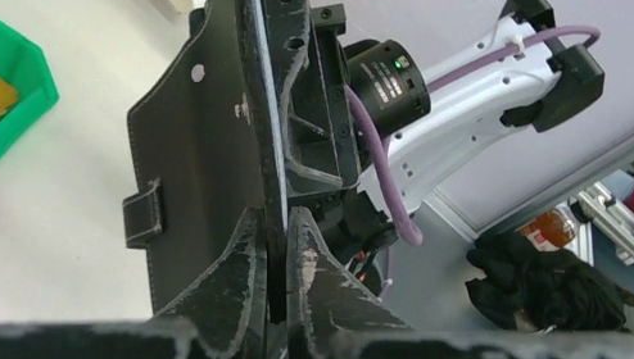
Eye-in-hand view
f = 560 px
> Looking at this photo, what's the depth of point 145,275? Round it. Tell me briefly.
Roughly 59 centimeters from the viewpoint.
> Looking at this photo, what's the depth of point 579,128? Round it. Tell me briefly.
Roughly 88 centimeters from the viewpoint.
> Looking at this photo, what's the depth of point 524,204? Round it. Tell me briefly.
Roughly 98 centimeters from the viewpoint.
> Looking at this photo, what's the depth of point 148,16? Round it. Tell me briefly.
Roughly 81 centimeters from the viewpoint.
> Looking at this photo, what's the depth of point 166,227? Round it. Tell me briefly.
Roughly 20 centimeters from the viewpoint.
